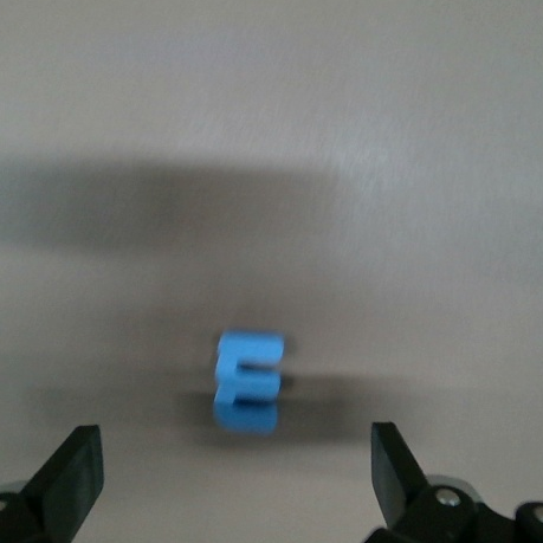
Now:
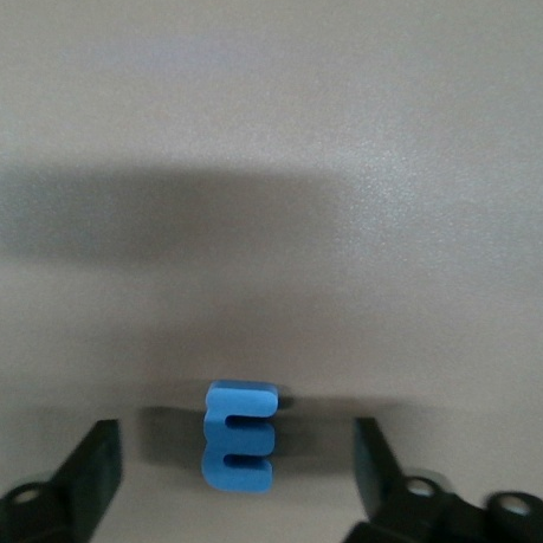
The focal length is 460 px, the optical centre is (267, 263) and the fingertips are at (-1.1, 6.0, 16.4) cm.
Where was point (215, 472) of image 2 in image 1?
[226, 413]
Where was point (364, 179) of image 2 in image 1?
[366, 174]
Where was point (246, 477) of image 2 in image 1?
[253, 419]
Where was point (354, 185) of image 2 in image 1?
[356, 180]
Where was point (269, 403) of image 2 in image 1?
[275, 352]
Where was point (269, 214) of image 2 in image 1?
[272, 207]
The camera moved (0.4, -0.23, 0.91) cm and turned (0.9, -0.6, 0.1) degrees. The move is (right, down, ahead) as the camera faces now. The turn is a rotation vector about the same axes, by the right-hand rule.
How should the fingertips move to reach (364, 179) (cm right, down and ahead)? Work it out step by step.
Match in image 1: (366, 174)
Lens distortion: small
Corrected for the turn = (366, 174) rotated by (-0.9, 0.6, -0.1) degrees = (371, 181)
Disparity in x = 371 - 364 = 7 px, too small to triangulate
Estimated depth ≈ 14.7 cm
Right of the camera = (x - centre x) × depth / focal length = (364 - 267) × 14.7 / 460 = 3.1 cm
Down from the camera = (y - centre y) × depth / focal length = (179 - 263) × 14.7 / 460 = -2.7 cm
From the fingertips = (right, down, depth) - fingertips = (3.1, -2.7, 14.7) - (-1.1, 6.0, 16.4) = (4.2, -8.7, -1.7) cm
Between the fingers? no
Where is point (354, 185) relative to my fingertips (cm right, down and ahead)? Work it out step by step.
Match in image 1: (356, 180)
Lens distortion: small
Corrected for the turn = (356, 180) rotated by (-0.9, 0.6, -0.1) degrees = (361, 187)
Disparity in x = 361 - 354 = 7 px, too small to triangulate
Estimated depth ≈ 14.7 cm
Right of the camera = (x - centre x) × depth / focal length = (354 - 267) × 14.7 / 460 = 2.8 cm
Down from the camera = (y - centre y) × depth / focal length = (185 - 263) × 14.7 / 460 = -2.5 cm
From the fingertips = (right, down, depth) - fingertips = (2.8, -2.5, 14.7) - (-1.1, 6.0, 16.4) = (3.9, -8.5, -1.7) cm
Between the fingers? no
